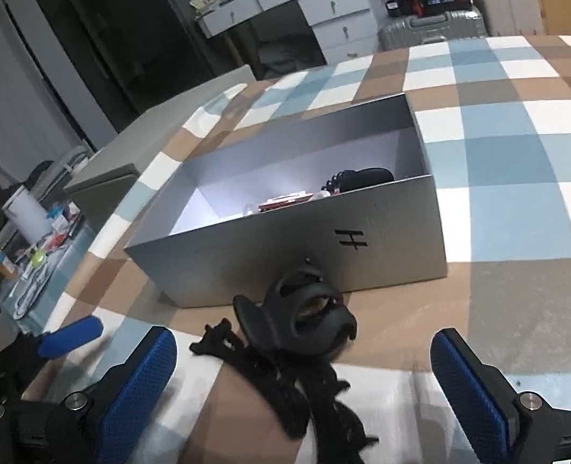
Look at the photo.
the surface at 43,189 camera distance: 1.37 metres
measured depth of the surface at 178,28: 1.65 metres
nearest to cam (the surface at 100,64|the surface at 339,229): the surface at 339,229
camera depth of the surface at 167,8: 1.56 metres
